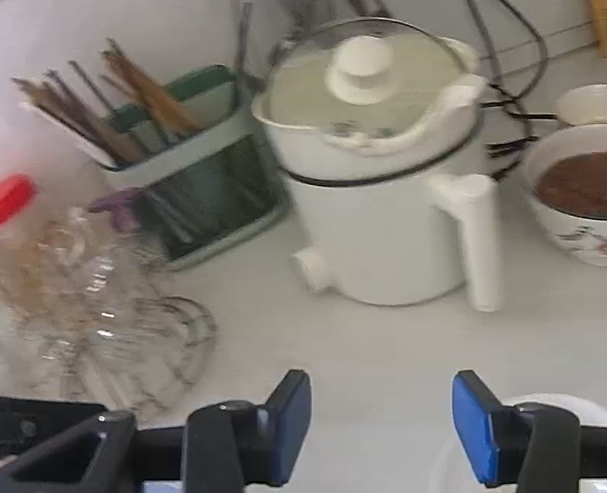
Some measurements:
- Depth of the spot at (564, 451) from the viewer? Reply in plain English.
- Measured from the camera, the spot at (564, 451) is 7.2 cm away.
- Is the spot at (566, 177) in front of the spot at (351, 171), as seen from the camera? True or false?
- false
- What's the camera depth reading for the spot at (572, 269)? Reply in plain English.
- The depth at the spot at (572, 269) is 41.1 cm.
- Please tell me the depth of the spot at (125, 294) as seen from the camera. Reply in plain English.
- The camera sees the spot at (125, 294) at a depth of 41.4 cm.
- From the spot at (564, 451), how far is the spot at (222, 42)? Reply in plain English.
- The real-world distance between the spot at (564, 451) and the spot at (222, 42) is approximately 59.3 cm.
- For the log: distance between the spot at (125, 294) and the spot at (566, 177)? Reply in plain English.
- Measured point to point, the spot at (125, 294) and the spot at (566, 177) are 38.1 cm apart.
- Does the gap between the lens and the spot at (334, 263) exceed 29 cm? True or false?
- true
